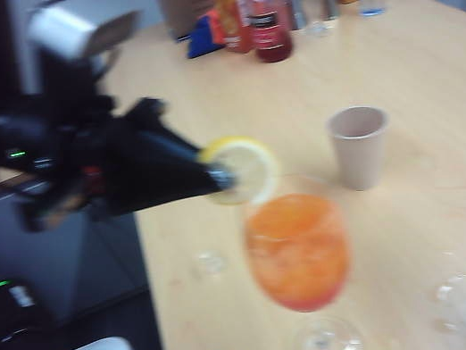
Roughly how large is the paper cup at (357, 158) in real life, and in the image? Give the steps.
True span ≈ 10.9 cm
Edge pixels: (357, 106), (357, 189)
Span in pixels = 189 - 106 = 83 px
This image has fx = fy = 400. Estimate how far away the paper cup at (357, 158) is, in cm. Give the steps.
Distance from the camera = focal length * true span / span in pixels = 400 * 10.9 / 83 = 52.5 cm
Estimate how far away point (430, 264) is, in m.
0.448
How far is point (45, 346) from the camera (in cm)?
37.0
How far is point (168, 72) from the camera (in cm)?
98.7
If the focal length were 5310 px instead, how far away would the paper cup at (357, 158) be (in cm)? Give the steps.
Distance from the camera = focal length * true span / span in pixels = 5310 * 10.9 / 83 = 697.3 cm
